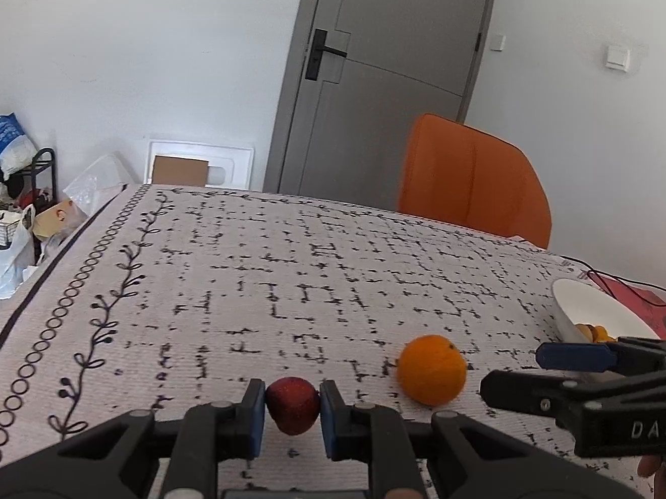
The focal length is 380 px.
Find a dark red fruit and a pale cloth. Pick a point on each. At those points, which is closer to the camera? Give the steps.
Dark red fruit: at (293, 404), depth: about 12.9 cm
Pale cloth: at (277, 276), depth: about 28.2 cm
Compare the depths: 12.9 < 28.2
Closer to the camera: dark red fruit
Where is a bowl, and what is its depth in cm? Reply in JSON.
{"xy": [586, 302], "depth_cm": 33.7}
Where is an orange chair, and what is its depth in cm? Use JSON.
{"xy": [474, 180], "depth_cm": 77.8}
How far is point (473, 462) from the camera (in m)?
0.068
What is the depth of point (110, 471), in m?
0.063
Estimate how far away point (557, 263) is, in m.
0.484
